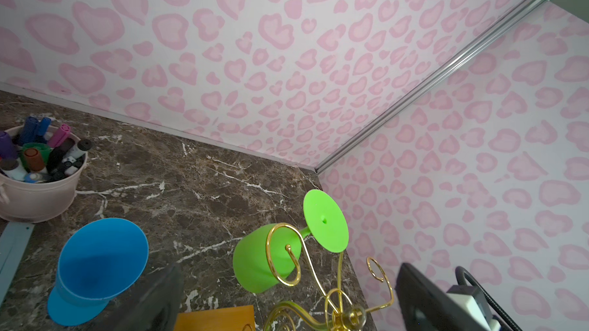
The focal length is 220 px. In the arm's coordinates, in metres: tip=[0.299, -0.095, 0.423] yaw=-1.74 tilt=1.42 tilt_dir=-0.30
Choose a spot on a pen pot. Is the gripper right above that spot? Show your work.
Pen pot: pixel (40, 194)
Spot straight below the gripper: below the image
Error right in the image ≈ -0.169 m
Error up in the image ≈ 0.153 m
Image right, in the arm's axes = (cos(yaw), sin(yaw)) = (cos(-1.74), sin(-1.74)) = (-0.168, -0.986)
Image up, in the arm's axes = (-sin(yaw), cos(yaw)) = (0.986, -0.168)
Move = error right × image right + error up × image up = -0.169 × (-0.168, -0.986) + 0.153 × (0.986, -0.168) = (0.179, 0.141) m
Target = tip + move = (0.299, -0.095) + (0.179, 0.141) = (0.478, 0.046) m
Length of the move = √(0.179² + 0.141²) = 0.228 m
Lined up (within 0.02 m)? 0.228 ≥ 0.02, so no
